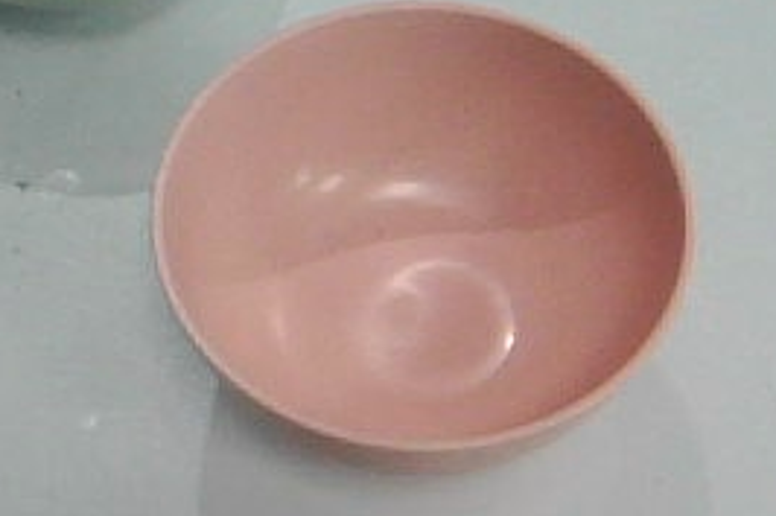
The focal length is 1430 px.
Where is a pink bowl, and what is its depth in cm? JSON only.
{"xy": [424, 214], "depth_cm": 41.6}
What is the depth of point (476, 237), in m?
0.414
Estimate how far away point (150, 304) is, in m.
0.412
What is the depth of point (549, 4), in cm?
46.9
